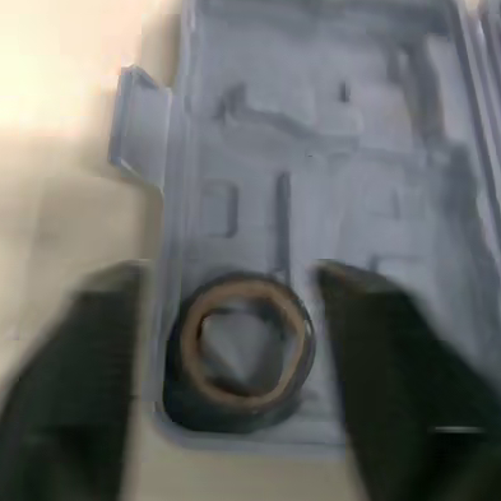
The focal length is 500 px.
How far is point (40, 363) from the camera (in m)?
0.069
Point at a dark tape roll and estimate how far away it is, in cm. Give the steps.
Pixel: (200, 404)
Edge pixels: (233, 432), (248, 273)
Apparent size = sqrt((248 - 233)**2 + (432 - 273)**2) = 160 px
Actual size ~ 5.0 cm
Depth = focal length * actual size / apparent size = 500 * 5.0 / 160 = 15.6 cm
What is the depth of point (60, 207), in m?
0.174
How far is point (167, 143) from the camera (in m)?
0.171
